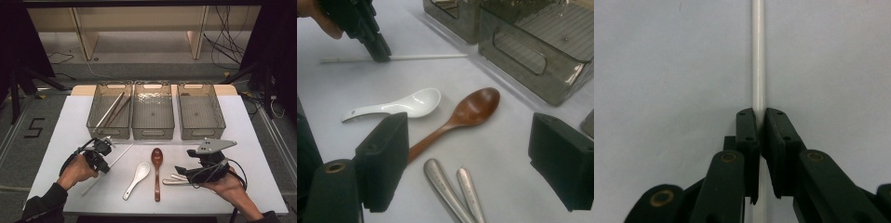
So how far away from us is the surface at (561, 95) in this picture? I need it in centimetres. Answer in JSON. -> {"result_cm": 23.4}
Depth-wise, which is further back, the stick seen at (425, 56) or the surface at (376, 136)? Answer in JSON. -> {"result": "stick seen at (425, 56)"}
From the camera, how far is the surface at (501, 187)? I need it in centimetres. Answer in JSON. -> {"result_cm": 20.4}
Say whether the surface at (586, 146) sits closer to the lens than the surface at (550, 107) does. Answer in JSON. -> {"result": true}
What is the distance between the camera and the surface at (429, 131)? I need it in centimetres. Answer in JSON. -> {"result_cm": 24.9}
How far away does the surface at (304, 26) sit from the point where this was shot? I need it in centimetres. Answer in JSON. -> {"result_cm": 40.5}
